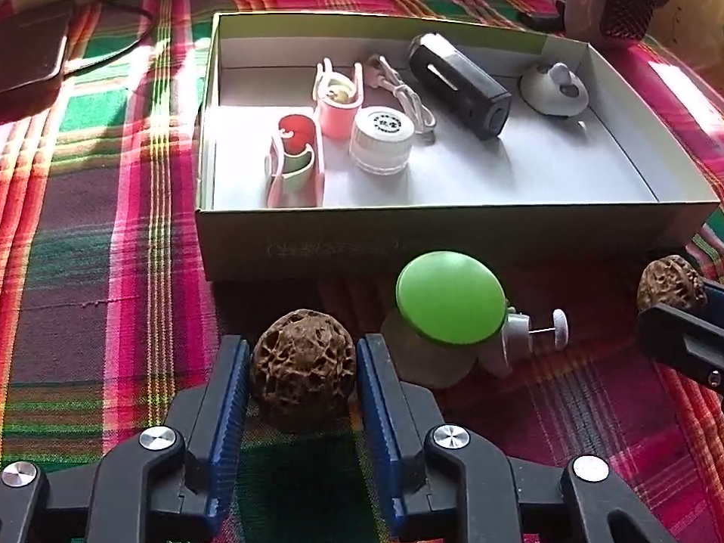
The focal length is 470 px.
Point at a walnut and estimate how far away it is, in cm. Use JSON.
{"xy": [302, 369], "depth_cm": 10.6}
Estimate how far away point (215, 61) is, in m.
0.22
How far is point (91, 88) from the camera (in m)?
0.24
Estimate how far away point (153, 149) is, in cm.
20.8
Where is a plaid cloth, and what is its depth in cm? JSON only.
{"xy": [34, 318], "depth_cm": 14.9}
